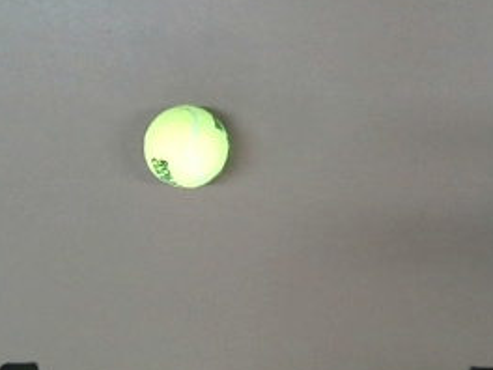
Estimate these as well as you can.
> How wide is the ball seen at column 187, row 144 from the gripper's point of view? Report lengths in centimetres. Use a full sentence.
A gripper closing on the ball seen at column 187, row 144 needs an opening of about 6.8 cm.
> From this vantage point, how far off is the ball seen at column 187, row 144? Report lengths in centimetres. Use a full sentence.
The ball seen at column 187, row 144 is at a depth of 58.0 cm.
